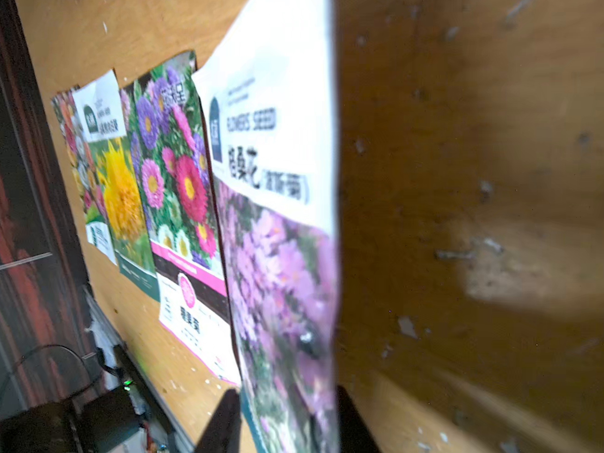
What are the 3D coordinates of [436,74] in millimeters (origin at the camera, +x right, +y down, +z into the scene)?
(30, -32, 73)

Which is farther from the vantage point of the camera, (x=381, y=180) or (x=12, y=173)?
(x=12, y=173)

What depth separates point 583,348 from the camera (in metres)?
0.067

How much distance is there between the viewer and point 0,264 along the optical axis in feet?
1.627

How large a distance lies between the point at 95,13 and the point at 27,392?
27.30 inches

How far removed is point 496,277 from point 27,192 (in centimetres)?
68.2

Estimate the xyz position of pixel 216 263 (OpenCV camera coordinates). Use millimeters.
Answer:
(-47, 19, 165)

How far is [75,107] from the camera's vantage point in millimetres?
299

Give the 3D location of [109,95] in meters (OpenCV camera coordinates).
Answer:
(-0.146, -0.092, 0.223)

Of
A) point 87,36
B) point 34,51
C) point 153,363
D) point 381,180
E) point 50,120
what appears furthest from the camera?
point 50,120

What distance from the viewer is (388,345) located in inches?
3.95

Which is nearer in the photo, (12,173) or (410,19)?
(410,19)

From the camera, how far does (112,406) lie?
362 mm

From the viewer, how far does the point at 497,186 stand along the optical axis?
70mm

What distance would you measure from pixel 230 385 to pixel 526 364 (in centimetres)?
17.0

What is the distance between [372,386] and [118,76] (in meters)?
0.232

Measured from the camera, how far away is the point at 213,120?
0.129m

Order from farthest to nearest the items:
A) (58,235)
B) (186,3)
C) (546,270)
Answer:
(58,235), (186,3), (546,270)

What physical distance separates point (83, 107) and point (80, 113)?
0.014 meters

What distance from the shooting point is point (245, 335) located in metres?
0.137

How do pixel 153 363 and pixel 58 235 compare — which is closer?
pixel 153 363

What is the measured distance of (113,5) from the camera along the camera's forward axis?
18.2 centimetres
